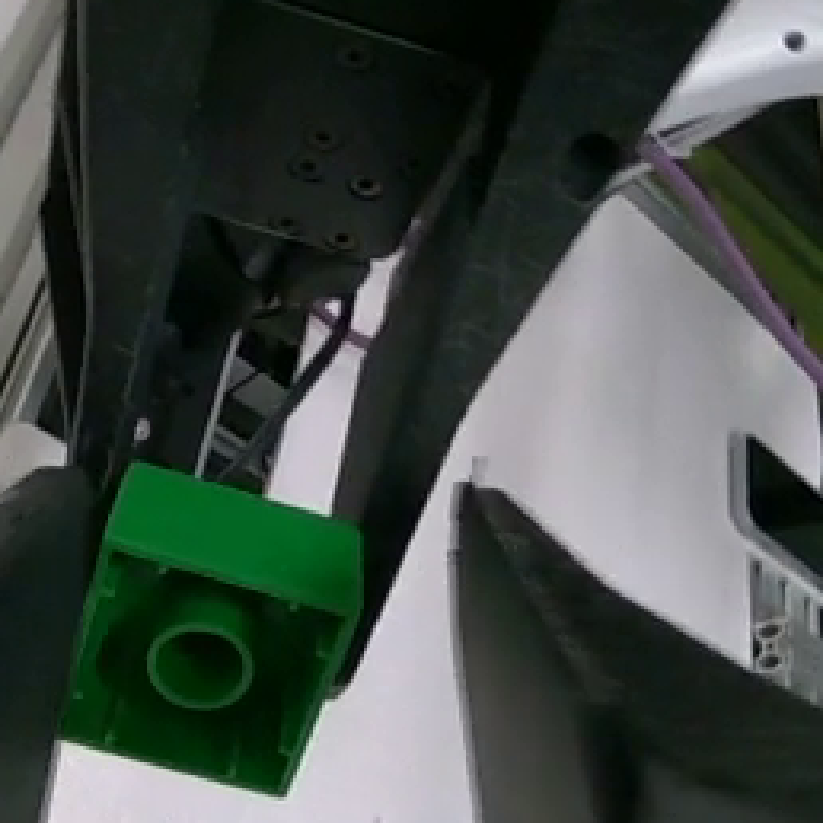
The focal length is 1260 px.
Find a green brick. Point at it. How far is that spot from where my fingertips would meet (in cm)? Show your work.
Where the fingertips would meet: at (261, 506), depth ≈ 14.9 cm
Green brick: at (224, 601), depth ≈ 15.5 cm
Forward = object depth - fingertip depth = 15.5 - 14.9 = 0.6 cm
Right of the fingertips ≈ -0.5 cm
Down from the fingertips ≈ 1.3 cm
Distance = √(forward² + right² + down²) = √(0.6² + (-0.5)² + 1.3²) = 1.5 cm
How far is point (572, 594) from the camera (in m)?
0.105
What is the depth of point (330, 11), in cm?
17.5
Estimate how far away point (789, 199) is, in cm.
334.7
